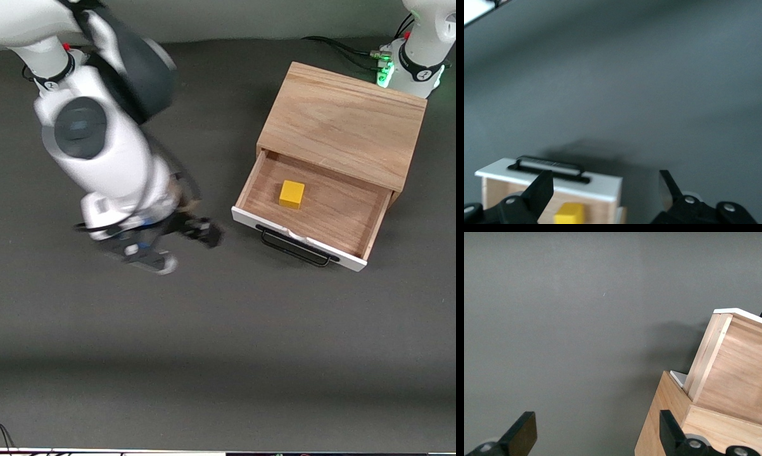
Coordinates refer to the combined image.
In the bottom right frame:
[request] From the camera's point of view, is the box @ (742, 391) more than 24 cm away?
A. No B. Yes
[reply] B.
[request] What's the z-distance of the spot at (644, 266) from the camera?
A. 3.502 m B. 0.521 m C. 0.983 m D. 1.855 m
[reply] B.
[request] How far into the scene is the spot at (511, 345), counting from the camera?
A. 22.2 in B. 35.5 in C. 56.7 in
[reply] A.
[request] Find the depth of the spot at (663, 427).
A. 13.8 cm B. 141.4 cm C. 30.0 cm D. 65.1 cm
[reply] A.
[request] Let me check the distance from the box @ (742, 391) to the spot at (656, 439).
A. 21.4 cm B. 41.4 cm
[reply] A.
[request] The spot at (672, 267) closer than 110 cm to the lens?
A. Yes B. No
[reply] A.
